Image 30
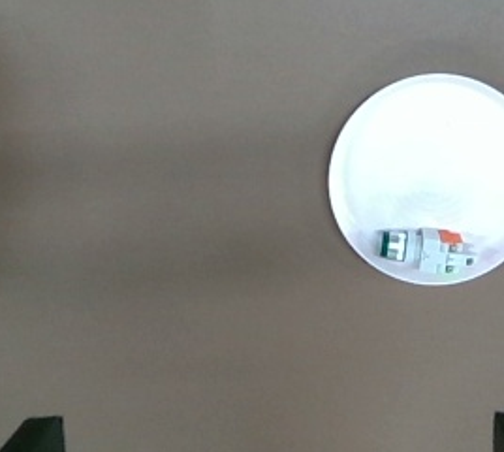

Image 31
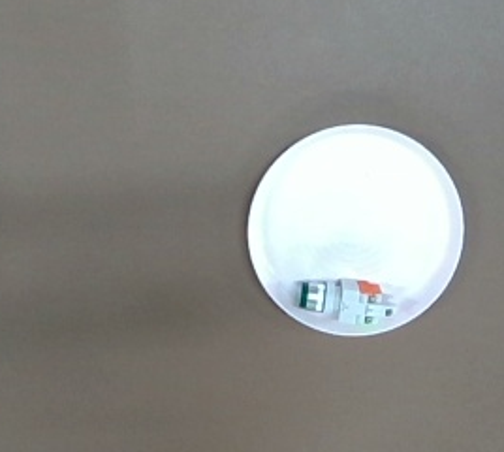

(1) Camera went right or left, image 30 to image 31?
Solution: right
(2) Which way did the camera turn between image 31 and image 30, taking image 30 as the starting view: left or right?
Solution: right
